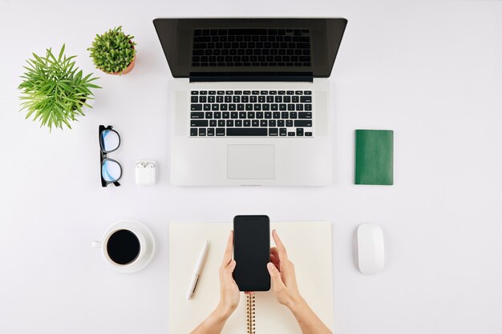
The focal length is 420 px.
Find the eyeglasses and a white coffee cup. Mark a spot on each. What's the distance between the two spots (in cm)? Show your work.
Eyeglasses: pixel (107, 162), depth ~ 93.4 cm
White coffee cup: pixel (131, 247), depth ~ 87.5 cm
Difference across the image ~ 19.1 cm
Depth difference = 93.4 - 87.5 = 5.9 cm
Total distance = sqrt(difference across the image**2 + depth difference**2) = sqrt(19.1**2 + 5.9**2) = 20.0 cm
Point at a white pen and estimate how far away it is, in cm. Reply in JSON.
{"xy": [197, 271], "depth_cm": 89.4}
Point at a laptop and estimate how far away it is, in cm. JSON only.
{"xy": [251, 99], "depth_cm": 91.7}
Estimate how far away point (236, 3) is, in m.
0.95
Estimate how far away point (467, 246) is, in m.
0.94
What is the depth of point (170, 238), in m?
0.92
